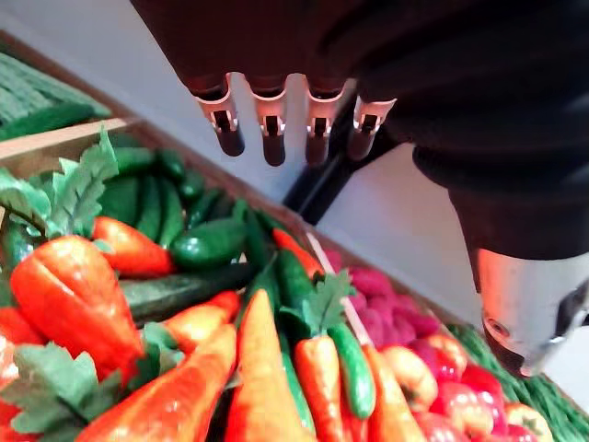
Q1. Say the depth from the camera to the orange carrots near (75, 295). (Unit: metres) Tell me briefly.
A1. Roughly 0.130m.

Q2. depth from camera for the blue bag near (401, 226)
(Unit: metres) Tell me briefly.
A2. I can't see the blue bag here.

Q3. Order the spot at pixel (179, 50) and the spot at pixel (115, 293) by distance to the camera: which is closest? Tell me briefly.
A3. The spot at pixel (179, 50) is nearer.

